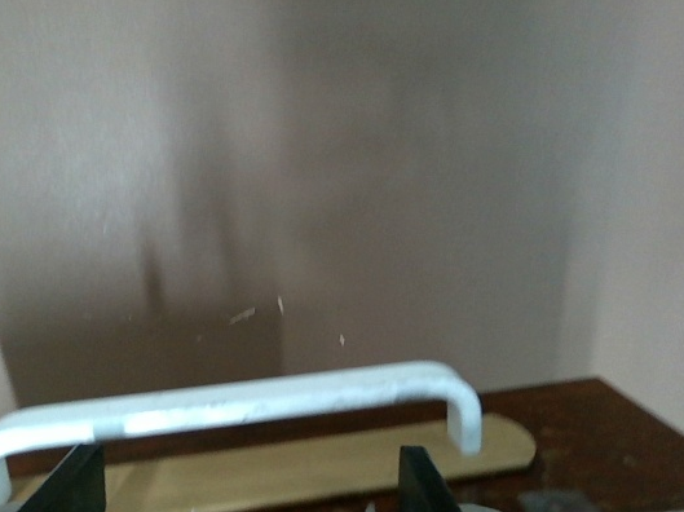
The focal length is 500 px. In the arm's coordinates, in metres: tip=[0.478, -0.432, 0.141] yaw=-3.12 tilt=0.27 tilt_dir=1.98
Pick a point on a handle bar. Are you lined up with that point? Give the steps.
Handle bar: at (256, 398)
Going straight down, the gripper lands at: (241, 290)
Error right in the image ≈ 0.002 m
Error up in the image ≈ 0.021 m (measured parallel to the ground, though from here the point appears below the landing spot)
Image right, in the arm's axes = (cos(yaw), sin(yaw)) = (cos(-3.12), sin(-3.12)) = (-1.000, -0.022)
Image up, in the arm's axes = (-sin(yaw), cos(yaw)) = (0.022, -1.000)
Move = error right × image right + error up × image up = 0.002 × (-1.000, -0.022) + 0.021 × (0.022, -1.000) = (-0.002, -0.021) m
Goal = tip + move = (0.478, -0.432) + (-0.002, -0.021) = (0.476, -0.453) m
Length of the move = √((-0.002)² + (-0.021)²) = 0.021 m
Lined up (within 0.02 m)? 0.021 ≥ 0.02, so no
